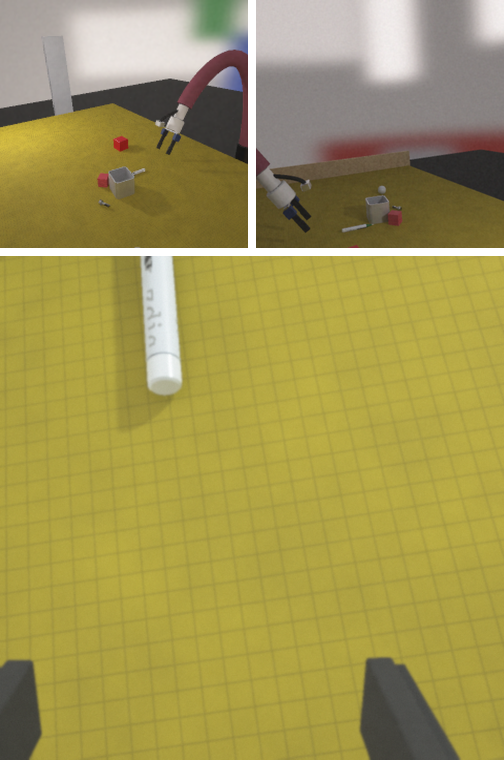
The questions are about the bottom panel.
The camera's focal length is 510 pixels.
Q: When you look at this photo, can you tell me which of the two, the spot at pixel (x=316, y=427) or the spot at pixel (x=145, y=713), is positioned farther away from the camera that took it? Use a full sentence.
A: In terms of distance to the camera, between the spot at pixel (x=316, y=427) and the spot at pixel (x=145, y=713) the larger belongs to the spot at pixel (x=316, y=427).
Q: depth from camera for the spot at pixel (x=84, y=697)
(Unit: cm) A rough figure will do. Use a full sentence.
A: As far as I can tell, the spot at pixel (x=84, y=697) is 18 cm from the camera.
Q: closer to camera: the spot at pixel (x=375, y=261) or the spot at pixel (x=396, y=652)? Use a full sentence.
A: Measured from the camera, the closer of the spot at pixel (x=375, y=261) and the spot at pixel (x=396, y=652) is the spot at pixel (x=396, y=652).
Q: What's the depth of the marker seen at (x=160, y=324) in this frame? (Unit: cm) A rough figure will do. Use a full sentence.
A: The camera sees the marker seen at (x=160, y=324) at a depth of 21 cm.
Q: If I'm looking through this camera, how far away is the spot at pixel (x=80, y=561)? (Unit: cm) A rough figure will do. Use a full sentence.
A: The depth of the spot at pixel (x=80, y=561) is 19 cm.
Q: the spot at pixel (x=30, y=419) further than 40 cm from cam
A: Nope
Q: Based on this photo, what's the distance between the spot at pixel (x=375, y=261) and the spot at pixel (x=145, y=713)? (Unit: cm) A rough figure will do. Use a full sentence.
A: Measured in 3D, the distance from the spot at pixel (x=375, y=261) to the spot at pixel (x=145, y=713) is 21 cm.
